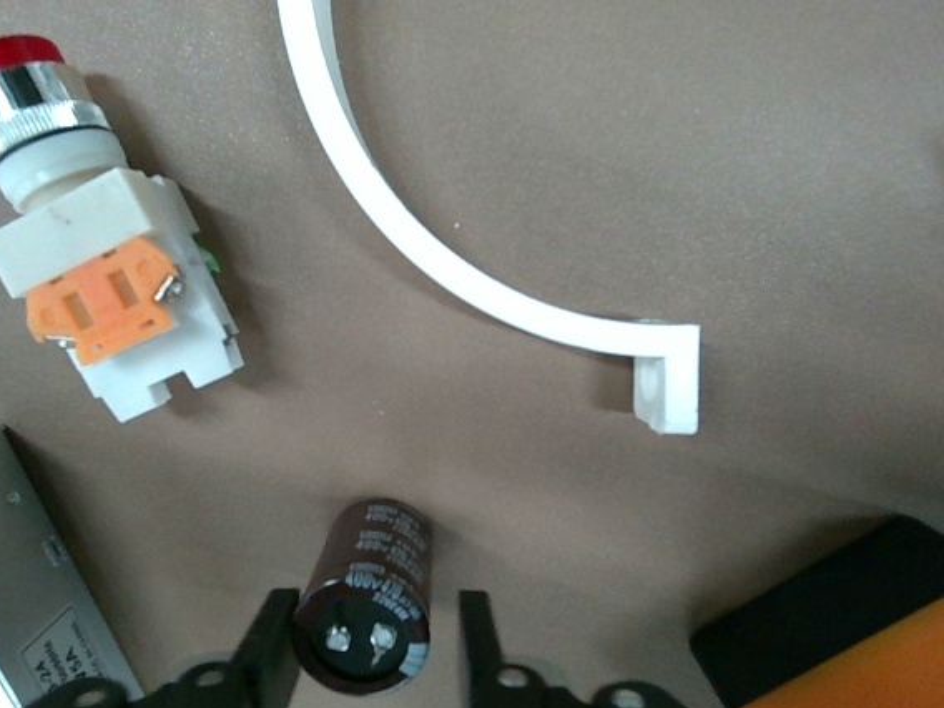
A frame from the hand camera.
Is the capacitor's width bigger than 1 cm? Yes
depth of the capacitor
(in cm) From the lens, the capacitor is about 13.1 cm away.
